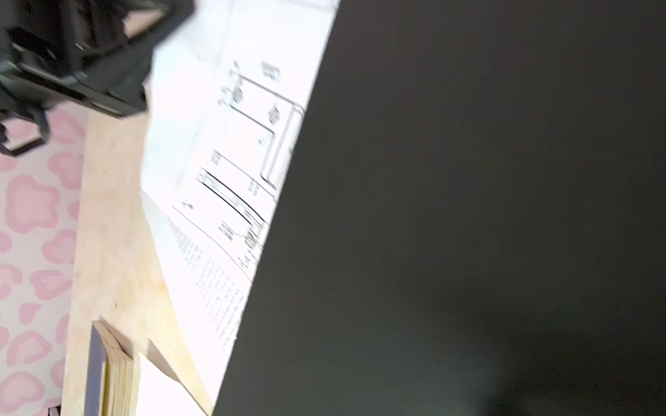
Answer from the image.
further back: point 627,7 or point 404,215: point 404,215
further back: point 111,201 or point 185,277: point 111,201
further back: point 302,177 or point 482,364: point 302,177
